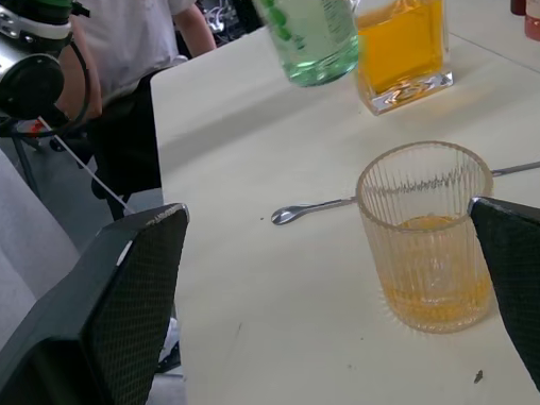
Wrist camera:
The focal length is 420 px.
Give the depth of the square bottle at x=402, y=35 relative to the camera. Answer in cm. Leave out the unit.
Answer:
37.3
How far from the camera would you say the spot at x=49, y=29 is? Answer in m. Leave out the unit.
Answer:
0.359
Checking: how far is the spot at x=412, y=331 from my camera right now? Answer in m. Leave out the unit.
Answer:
0.249
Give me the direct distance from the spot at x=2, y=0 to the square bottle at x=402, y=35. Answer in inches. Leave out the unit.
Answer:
13.4
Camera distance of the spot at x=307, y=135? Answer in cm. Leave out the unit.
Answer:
42.9
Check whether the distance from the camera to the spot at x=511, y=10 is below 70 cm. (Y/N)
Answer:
Y
